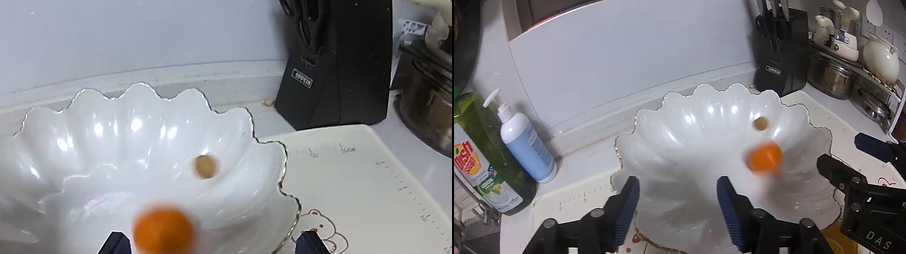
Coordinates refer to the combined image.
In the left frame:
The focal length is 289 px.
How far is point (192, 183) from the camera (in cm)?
27.6
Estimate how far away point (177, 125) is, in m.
0.295
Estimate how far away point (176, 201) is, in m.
0.263
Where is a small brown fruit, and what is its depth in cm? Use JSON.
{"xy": [205, 165], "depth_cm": 27.7}
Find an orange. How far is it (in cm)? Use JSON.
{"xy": [163, 228], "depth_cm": 24.0}
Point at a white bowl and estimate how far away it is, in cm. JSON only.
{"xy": [31, 137], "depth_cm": 26.1}
